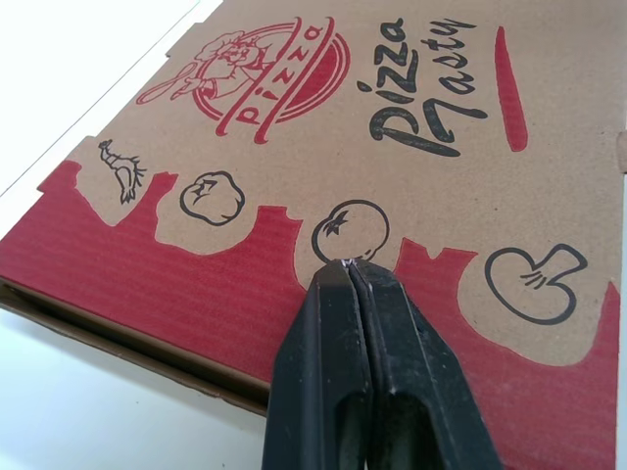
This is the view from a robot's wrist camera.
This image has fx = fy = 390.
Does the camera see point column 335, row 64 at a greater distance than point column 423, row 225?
yes
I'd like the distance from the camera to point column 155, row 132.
Roughly 14.7 cm from the viewpoint.
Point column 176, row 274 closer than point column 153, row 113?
yes
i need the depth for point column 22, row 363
Close to 14.4 cm.
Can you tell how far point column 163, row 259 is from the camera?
Around 11.2 cm.
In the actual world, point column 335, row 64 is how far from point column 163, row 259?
Around 10.2 cm.
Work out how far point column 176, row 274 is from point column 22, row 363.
I'd say 8.9 cm.
